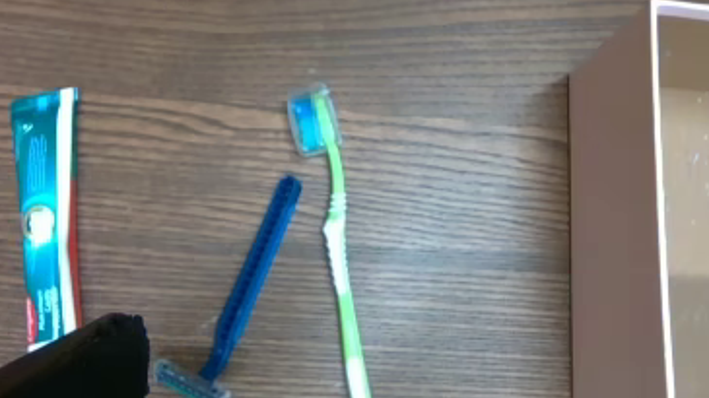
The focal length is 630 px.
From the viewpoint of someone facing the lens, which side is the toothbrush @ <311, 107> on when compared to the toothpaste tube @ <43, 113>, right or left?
left

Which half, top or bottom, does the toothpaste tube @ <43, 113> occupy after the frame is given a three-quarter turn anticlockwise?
top

